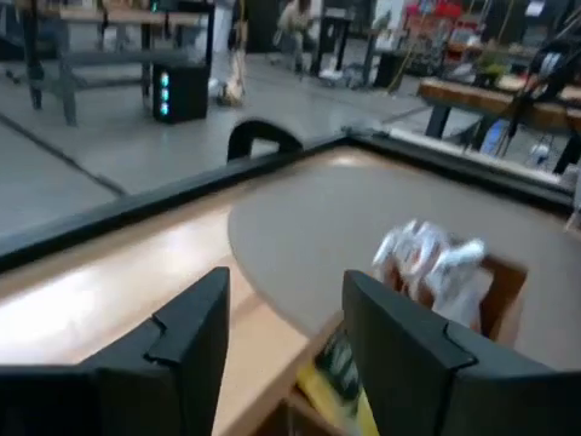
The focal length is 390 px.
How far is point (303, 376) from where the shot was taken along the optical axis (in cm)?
17.4

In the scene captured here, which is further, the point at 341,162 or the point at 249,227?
the point at 341,162

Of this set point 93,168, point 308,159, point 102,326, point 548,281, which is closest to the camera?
point 102,326

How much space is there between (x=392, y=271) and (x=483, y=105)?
4.653 feet

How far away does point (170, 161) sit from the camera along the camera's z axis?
8.312ft

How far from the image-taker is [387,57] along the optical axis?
4997 millimetres

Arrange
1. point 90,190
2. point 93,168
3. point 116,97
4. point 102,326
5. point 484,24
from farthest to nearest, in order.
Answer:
point 484,24
point 116,97
point 93,168
point 90,190
point 102,326

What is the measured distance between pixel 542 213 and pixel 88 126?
313.8 cm

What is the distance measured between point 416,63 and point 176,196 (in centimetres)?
541.1

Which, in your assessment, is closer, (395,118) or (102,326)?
(102,326)

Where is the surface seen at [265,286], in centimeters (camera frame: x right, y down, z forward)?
(-2.0, 5.3, 30.2)

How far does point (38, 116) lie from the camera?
9.735 feet

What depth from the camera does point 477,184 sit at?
56.9 cm

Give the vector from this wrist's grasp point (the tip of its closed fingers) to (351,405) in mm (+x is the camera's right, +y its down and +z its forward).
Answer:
(24, 60, 58)

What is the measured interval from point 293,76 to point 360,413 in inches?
229.26

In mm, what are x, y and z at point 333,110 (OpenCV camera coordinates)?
(425, -1092, 4053)

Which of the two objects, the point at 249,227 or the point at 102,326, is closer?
the point at 102,326

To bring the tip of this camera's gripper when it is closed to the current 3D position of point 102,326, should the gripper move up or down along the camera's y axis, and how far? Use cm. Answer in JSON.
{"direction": "down", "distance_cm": 4.9}

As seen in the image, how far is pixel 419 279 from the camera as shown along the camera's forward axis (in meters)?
0.204

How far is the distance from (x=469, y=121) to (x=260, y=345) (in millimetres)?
1759

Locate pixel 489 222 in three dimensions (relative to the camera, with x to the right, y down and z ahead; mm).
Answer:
(231, 5, 476)

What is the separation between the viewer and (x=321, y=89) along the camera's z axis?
201.99 inches

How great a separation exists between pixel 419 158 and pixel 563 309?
312 mm

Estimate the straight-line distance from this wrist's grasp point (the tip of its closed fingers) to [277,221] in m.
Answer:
0.292

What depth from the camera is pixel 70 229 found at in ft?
0.989

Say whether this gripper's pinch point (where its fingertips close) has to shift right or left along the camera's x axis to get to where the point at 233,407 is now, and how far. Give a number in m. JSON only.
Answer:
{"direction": "left", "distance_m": 0.033}

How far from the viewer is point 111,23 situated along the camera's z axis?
9.783 feet
